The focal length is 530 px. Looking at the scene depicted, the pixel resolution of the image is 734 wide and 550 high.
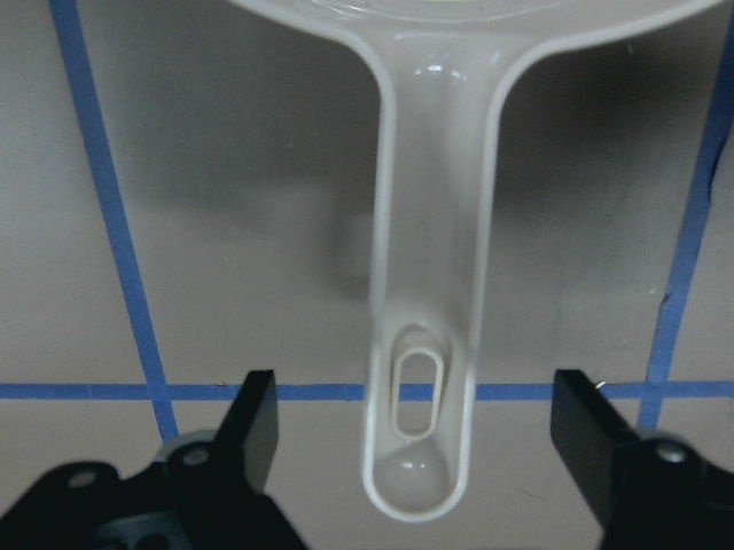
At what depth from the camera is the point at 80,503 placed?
90mm

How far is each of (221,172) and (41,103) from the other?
7.4 cm

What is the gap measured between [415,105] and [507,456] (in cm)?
17.4

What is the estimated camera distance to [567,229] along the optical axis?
0.218m

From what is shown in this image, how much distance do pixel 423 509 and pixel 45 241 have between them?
0.624 ft

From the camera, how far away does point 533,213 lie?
21.6 centimetres

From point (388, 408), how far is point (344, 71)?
0.407ft

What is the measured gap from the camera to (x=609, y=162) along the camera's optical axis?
0.208m

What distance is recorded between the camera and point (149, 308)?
0.780 feet

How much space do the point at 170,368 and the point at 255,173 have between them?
0.339 feet

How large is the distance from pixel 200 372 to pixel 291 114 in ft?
0.417

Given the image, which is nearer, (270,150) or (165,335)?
(270,150)

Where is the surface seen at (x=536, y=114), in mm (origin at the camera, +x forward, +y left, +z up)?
(202, -63, 61)

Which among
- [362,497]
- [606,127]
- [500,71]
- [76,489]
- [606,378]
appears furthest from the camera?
[362,497]

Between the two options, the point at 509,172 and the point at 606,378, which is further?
the point at 606,378

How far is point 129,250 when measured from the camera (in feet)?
0.749

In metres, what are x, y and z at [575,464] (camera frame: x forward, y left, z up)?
(0.126, -0.048, -0.045)

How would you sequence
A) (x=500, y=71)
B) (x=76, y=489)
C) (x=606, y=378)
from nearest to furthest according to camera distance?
1. (x=76, y=489)
2. (x=500, y=71)
3. (x=606, y=378)

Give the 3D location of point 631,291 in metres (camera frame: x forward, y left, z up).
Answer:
(0.226, -0.111, -0.008)

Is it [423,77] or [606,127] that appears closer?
[423,77]

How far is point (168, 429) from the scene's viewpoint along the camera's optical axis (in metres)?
0.262

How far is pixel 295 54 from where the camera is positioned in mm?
197

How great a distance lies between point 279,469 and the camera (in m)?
0.266
